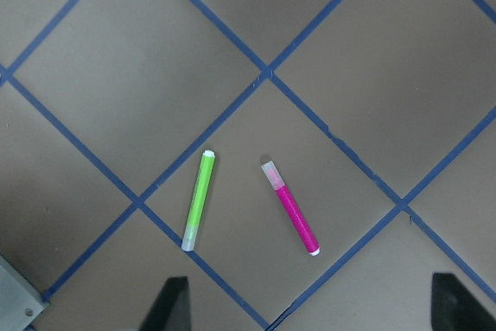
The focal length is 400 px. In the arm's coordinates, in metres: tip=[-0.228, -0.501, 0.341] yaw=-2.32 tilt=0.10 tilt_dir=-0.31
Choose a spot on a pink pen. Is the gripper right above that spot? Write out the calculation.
Pink pen: pixel (292, 207)
Where the gripper would land: (301, 180)
Gap right in the picture: about -0.013 m
Gap up in the picture: about -0.034 m
Picture right, in the arm's axes = (cos(yaw), sin(yaw)) = (cos(-2.32), sin(-2.32)) = (-0.681, -0.732)
Picture up, in the arm's axes = (-sin(yaw), cos(yaw)) = (0.732, -0.681)
Move = gap right * picture right + gap up * picture up = -0.013 * (-0.681, -0.732) + (-0.034) * (0.732, -0.681) = (-0.016, 0.033) m
Target = tip + move = (-0.228, -0.501) + (-0.016, 0.033) = (-0.244, -0.468) m
Distance to move = sqrt((-0.016)^2 + 0.033^2) = 0.037 m
Lined up (within 0.02 m)? 0.037 >= 0.02, so no
